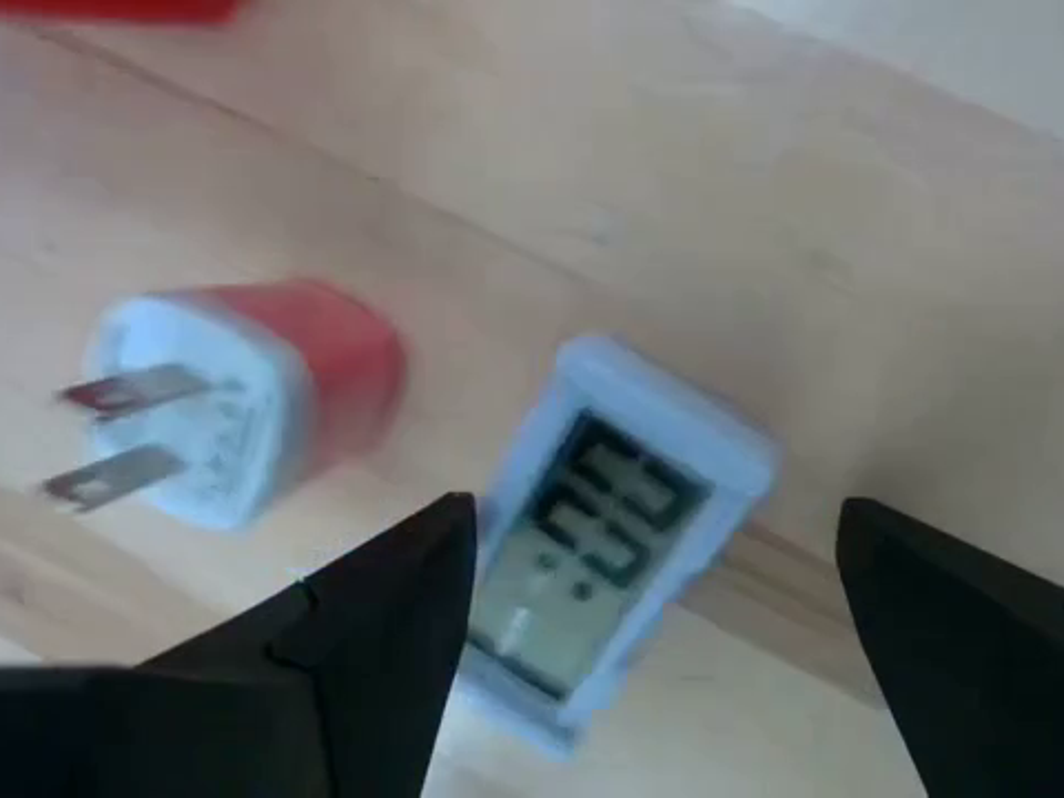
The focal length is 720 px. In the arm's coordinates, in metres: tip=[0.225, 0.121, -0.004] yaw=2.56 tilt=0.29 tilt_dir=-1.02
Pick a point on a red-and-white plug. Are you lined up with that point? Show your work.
Red-and-white plug: pixel (238, 426)
Spot straight below the gripper: (660, 525)
Gap right in the image ≈ -0.053 m
Gap up in the image ≈ 0.019 m
Image right, in the arm's axes = (cos(yaw), sin(yaw)) = (cos(2.56), sin(2.56)) = (-0.836, 0.549)
Image up, in the arm's axes = (-sin(yaw), cos(yaw)) = (-0.549, -0.836)
Move = gap right · image right + gap up · image up = -0.053 · (-0.836, 0.549) + 0.019 · (-0.549, -0.836) = (0.034, -0.045) m
Target = tip + move = (0.225, 0.121) + (0.034, -0.045) = (0.259, 0.076) m
Distance to move = √(0.034² + (-0.045)²) = 0.056 m
Lined up (within 0.02 m)? 0.056 ≥ 0.02, so no
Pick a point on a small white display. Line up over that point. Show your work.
Small white display: pixel (604, 544)
Spot straight below the gripper: (660, 525)
Gap right in the image ≈ -0.008 m
Gap up in the image ≈ -0.002 m
Image right, in the arm's axes = (cos(yaw), sin(yaw)) = (cos(2.56), sin(2.56)) = (-0.836, 0.549)
Image up, in the arm's axes = (-sin(yaw), cos(yaw)) = (-0.549, -0.836)
Move = gap right · image right + gap up · image up = -0.008 · (-0.836, 0.549) + (-0.002) · (-0.549, -0.836) = (0.008, -0.003) m
Target = tip + move = (0.225, 0.121) + (0.008, -0.003) = (0.233, 0.118) m
Distance to move = √(0.008² + (-0.003)²) = 0.009 m
Already lined up (within 0.02 m)? 0.009 < 0.02, so yes
